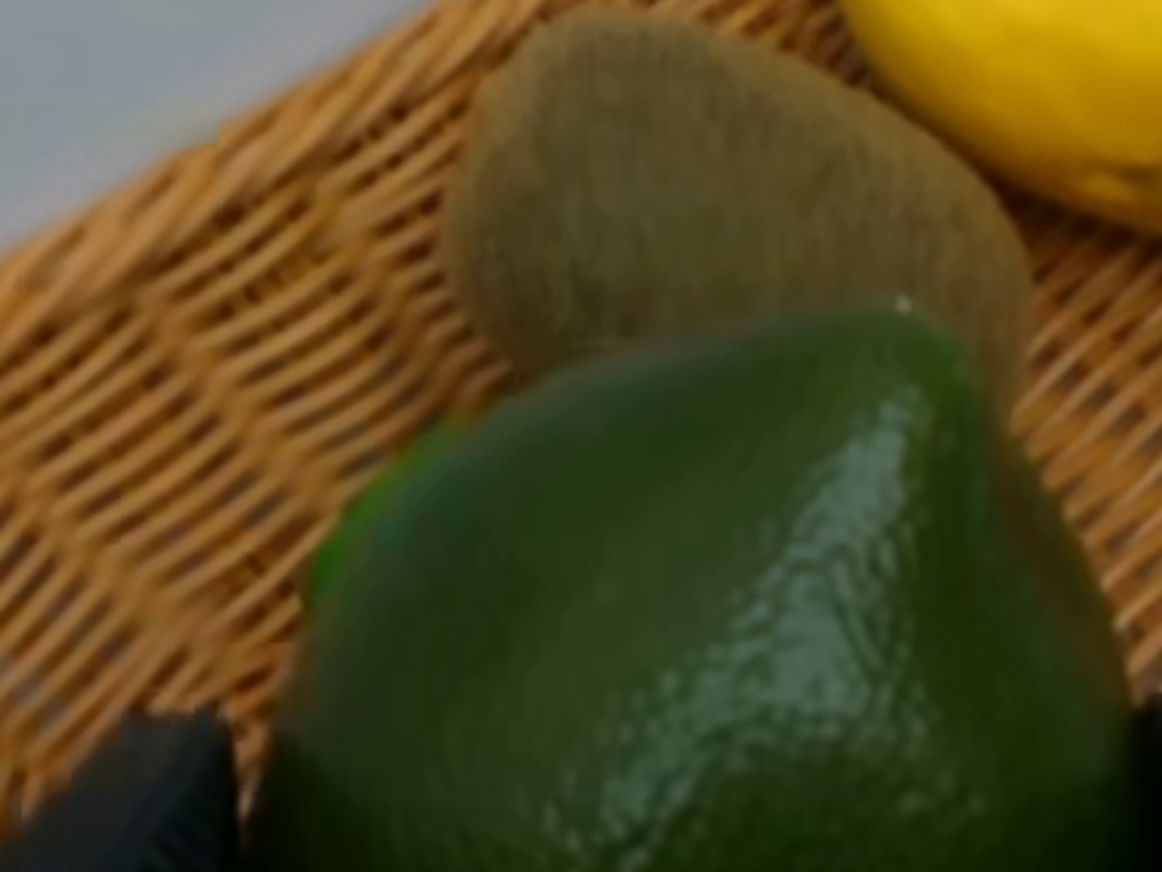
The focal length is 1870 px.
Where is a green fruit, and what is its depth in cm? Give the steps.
Location: (665, 174)
Edges: (452, 183), (1007, 223)
Size in pixels = √((1007 - 452)² + (223 - 183)²) = 556 px
Actual size ≈ 6.5 cm
Depth = focal length × actual size / size in pixels = 1870 × 6.5 / 556 = 21.9 cm
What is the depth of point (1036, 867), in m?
0.094
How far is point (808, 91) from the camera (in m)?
0.217
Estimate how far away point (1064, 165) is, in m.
0.240
